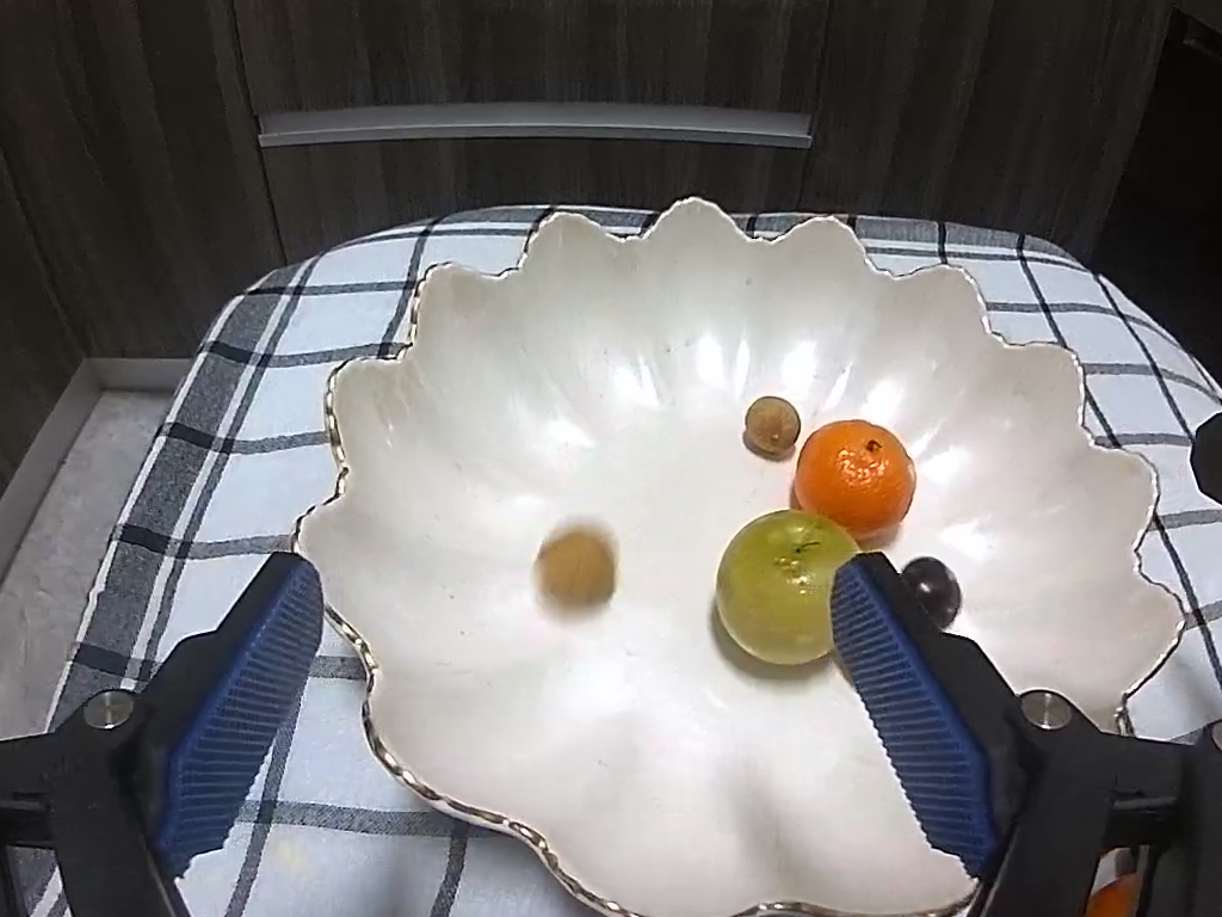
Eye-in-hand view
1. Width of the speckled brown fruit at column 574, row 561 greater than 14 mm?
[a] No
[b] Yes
[b]
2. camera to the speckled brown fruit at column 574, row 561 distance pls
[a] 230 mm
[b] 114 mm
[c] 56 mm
[a]
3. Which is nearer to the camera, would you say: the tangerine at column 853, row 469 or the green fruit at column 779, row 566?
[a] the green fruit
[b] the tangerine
[a]
